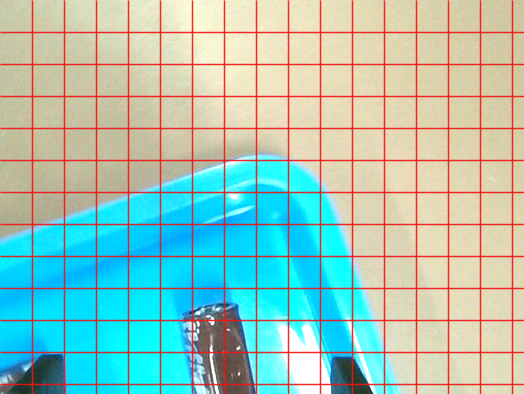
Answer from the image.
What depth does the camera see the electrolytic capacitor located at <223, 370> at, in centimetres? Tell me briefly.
Its depth is about 21.4 centimeters.
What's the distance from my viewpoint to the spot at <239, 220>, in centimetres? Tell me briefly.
Around 24.5 centimeters.
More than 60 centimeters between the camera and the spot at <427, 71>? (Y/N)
N.
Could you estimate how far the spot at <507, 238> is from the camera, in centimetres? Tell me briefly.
Roughly 26.1 centimeters from the viewpoint.
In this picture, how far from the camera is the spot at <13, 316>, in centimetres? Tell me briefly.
Maybe 23.0 centimeters.
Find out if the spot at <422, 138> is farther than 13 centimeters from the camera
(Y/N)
Y.
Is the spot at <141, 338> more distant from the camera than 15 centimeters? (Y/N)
Y.
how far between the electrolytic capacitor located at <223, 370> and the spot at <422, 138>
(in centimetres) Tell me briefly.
approx 16.5 centimeters
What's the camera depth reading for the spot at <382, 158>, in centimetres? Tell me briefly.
I'd estimate 25.8 centimeters.
